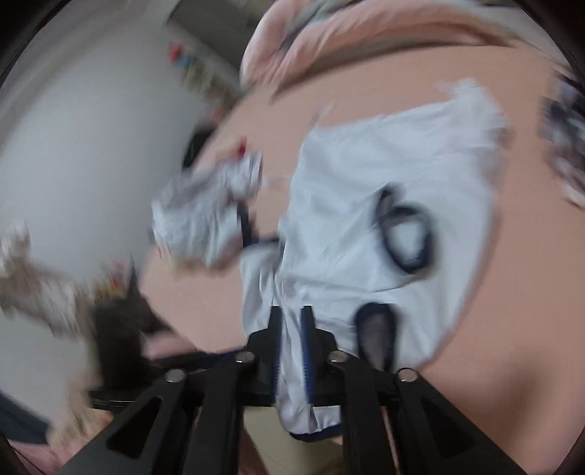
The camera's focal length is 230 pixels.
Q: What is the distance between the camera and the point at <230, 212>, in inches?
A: Maybe 14.4 inches.
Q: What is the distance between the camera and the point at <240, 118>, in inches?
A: Maybe 26.4 inches.
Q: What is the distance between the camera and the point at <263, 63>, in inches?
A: Maybe 22.0 inches.
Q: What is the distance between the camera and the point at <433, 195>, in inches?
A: Maybe 7.2 inches.
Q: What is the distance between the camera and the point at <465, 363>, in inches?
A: Maybe 4.5 inches.
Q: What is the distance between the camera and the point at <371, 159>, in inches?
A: Maybe 9.9 inches.
